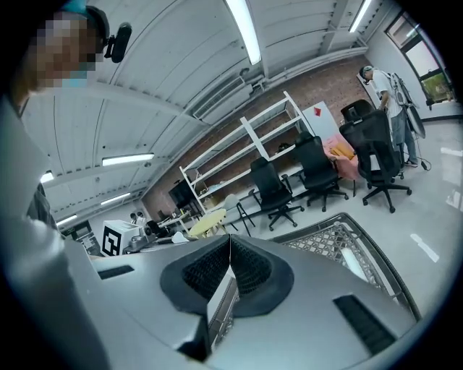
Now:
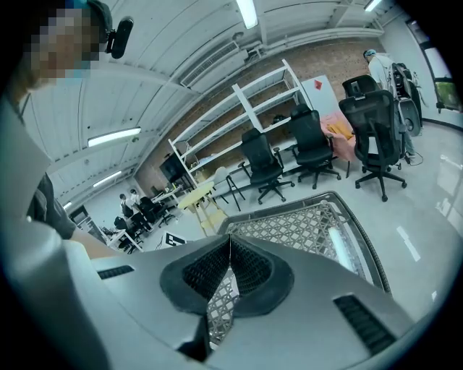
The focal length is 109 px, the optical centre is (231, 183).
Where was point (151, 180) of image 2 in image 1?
[159, 204]
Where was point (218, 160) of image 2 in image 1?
[227, 188]
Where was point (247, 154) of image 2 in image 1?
[256, 181]
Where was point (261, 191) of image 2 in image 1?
[271, 218]
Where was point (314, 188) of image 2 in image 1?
[324, 210]
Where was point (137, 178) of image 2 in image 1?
[144, 202]
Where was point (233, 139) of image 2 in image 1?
[241, 167]
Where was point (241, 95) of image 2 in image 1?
[248, 126]
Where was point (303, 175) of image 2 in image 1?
[312, 199]
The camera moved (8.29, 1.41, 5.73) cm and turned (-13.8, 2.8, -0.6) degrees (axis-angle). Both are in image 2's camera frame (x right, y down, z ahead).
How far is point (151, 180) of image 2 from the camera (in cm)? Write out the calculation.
Same point in image 1: (159, 204)
Lens distortion: too large to triangulate
Estimated depth ≈ 443.2 cm
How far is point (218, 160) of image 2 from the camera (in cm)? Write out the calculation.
Same point in image 1: (227, 188)
Lens distortion: small
Corrected for the turn = (227, 188) rotated by (13.8, -2.8, 0.6) degrees = (222, 161)
Shift in x = 222 − 218 = 4 px, too small to triangulate
Estimated depth ≈ 298.1 cm
